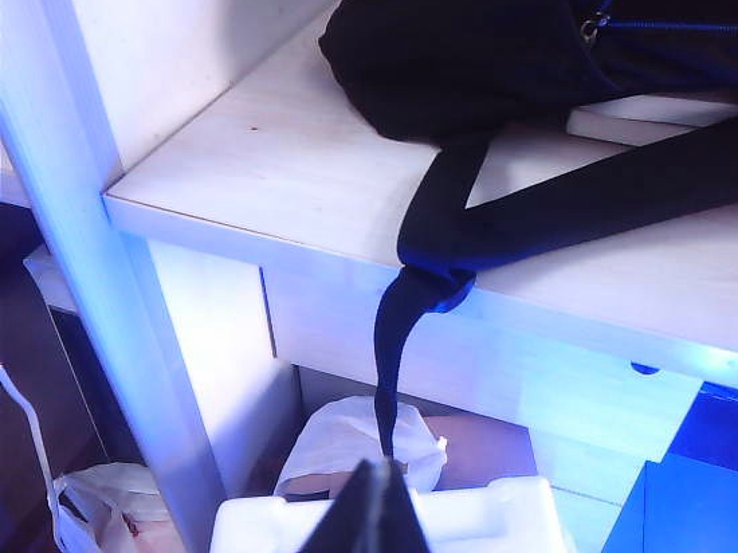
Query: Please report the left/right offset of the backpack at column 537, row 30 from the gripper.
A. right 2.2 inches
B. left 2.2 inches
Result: A
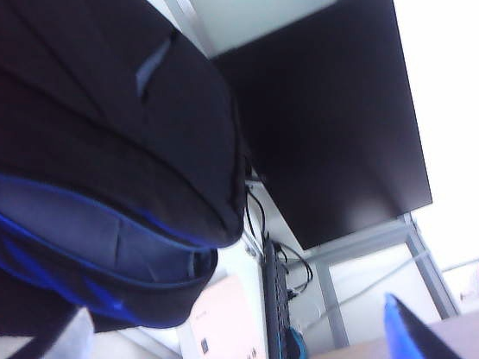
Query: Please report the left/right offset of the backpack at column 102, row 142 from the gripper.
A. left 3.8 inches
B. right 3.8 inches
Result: A
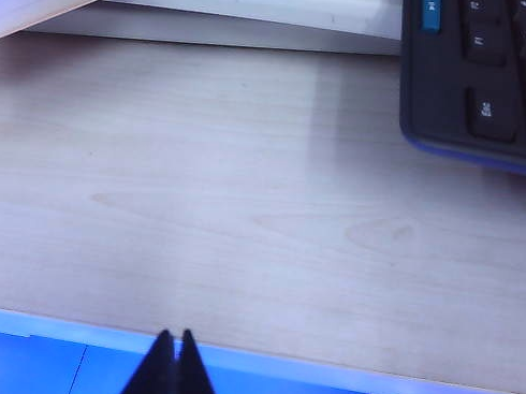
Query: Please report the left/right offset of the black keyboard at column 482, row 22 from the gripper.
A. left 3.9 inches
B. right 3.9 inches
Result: B
